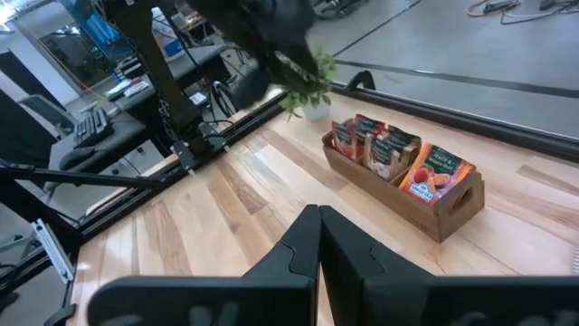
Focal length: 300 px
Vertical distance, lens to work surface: 13.3 inches
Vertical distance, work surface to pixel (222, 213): 0.0 inches
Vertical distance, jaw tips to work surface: 10.2 inches
